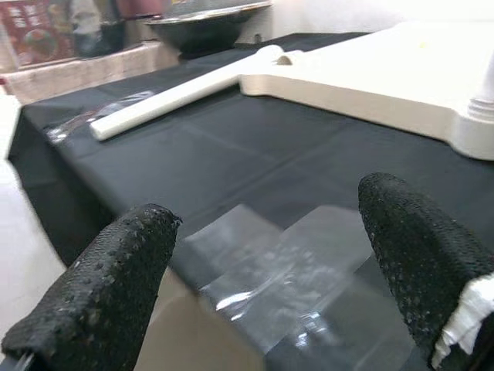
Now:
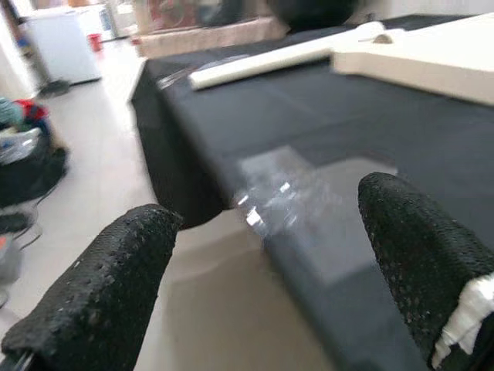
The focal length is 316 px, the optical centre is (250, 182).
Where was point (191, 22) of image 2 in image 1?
[68, 53]
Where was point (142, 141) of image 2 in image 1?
[33, 202]
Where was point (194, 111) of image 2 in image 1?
[106, 172]
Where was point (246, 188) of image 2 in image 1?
[213, 275]
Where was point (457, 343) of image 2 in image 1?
on the gripper
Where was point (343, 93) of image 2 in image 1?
[269, 126]
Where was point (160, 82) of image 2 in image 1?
[50, 134]
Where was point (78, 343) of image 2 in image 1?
on the gripper
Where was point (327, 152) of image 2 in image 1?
[285, 204]
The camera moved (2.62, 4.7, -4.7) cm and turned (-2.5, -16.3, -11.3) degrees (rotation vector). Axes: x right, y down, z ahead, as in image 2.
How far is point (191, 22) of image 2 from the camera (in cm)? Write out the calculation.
Match in image 1: (68, 53)
Lens distortion: small
With the camera's turn undone = (68, 53) rotated by (2.5, 16.3, 11.3) degrees = (197, 28)
Shift in x = 197 - 191 = 6 px, too small to triangulate
Estimated depth: about 115.9 cm
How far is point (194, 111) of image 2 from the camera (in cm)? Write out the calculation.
Match in image 1: (106, 172)
Lens distortion: small
With the camera's turn undone = (106, 172) rotated by (2.5, 16.3, 11.3) degrees = (209, 142)
Shift in y = 142 - 111 = 31 px
Pixels from centre = 142 - 182 = -40 px
Depth = (focal length * move down - pixels from centre * move ahead) / shift = (316 * 4.7 - (-40) * (-4.7)) / 31 = (1485.2 - 188) / 31 = 1297.2 / 31 = 41.8 cm
